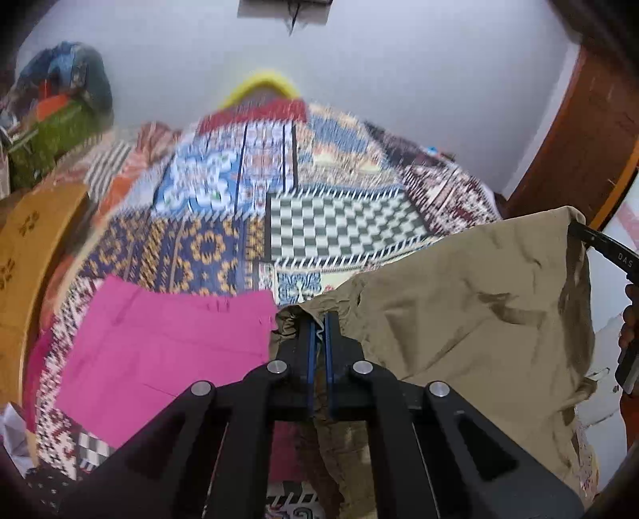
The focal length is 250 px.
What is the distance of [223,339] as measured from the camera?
19.6cm

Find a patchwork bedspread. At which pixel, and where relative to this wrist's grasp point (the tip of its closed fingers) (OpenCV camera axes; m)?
(328, 223), offset (0.010, -0.079, 0.191)

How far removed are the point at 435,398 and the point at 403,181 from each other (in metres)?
0.365

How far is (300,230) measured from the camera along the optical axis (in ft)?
1.020

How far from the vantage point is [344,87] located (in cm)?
101.3

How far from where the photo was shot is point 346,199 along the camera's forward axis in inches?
13.66

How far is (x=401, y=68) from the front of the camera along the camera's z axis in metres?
0.938

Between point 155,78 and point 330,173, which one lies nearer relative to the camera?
point 330,173

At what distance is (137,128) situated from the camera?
20.14 inches

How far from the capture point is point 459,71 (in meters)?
0.925

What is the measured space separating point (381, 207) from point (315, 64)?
100.1cm

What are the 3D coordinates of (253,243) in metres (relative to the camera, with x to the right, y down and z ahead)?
(-0.081, -0.017, 0.285)

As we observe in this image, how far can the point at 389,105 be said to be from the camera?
111.6cm

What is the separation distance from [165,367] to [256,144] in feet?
1.110

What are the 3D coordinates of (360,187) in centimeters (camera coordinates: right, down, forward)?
(6.2, -10.9, 36.7)

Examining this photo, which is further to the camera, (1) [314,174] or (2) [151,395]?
(1) [314,174]

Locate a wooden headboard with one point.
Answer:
(28, 255)

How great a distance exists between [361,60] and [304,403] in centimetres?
131.4

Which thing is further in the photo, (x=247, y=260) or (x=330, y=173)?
(x=330, y=173)
